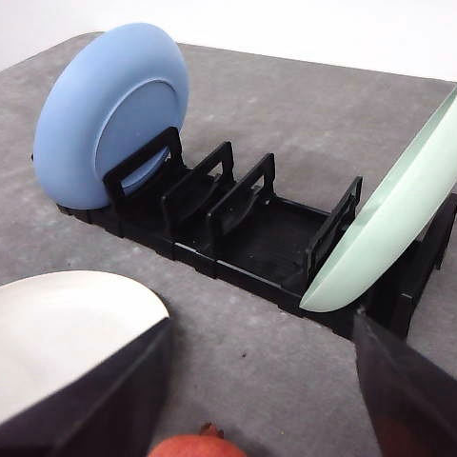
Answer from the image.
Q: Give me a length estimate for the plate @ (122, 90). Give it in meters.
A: 0.181 m
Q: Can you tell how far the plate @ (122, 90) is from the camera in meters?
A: 0.367 m
